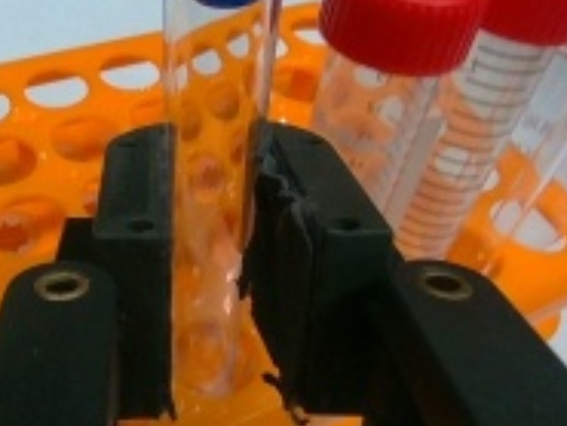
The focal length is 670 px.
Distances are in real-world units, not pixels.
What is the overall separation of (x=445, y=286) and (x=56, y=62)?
0.142m

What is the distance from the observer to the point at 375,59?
90mm

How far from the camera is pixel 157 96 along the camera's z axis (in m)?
0.182

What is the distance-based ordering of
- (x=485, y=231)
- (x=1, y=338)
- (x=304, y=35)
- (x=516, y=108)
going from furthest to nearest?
(x=304, y=35), (x=485, y=231), (x=516, y=108), (x=1, y=338)

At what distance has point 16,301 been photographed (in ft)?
0.213

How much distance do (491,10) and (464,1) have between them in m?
0.017

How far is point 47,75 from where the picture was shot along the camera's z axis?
0.180m

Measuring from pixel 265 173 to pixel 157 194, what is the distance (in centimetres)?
1.5

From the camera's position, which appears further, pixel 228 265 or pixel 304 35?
pixel 304 35

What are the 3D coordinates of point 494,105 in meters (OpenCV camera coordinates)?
(0.032, -0.017, 0.111)

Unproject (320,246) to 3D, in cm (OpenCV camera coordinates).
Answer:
(0.4, 0.4, 7.6)

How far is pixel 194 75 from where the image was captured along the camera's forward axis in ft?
0.234

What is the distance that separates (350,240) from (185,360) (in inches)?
2.01

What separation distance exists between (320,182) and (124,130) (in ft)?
0.323

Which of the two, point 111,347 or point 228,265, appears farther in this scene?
point 228,265

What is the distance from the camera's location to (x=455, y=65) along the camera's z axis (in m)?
0.093

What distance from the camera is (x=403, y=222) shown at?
0.433 feet

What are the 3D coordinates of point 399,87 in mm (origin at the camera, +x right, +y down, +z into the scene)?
(15, -17, 93)

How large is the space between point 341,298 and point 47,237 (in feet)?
0.298

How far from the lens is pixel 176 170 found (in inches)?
3.20

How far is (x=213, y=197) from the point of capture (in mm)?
84

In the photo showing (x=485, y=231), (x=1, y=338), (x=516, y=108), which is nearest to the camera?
(x=1, y=338)
